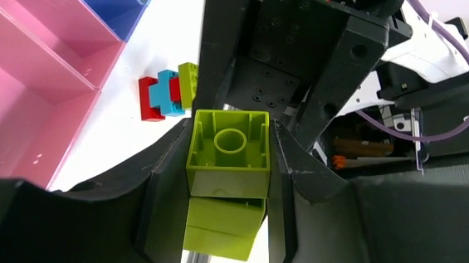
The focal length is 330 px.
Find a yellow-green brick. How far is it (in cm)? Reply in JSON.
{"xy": [188, 71], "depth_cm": 44.3}
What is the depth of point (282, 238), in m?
0.070
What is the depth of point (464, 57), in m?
0.398
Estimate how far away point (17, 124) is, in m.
0.321
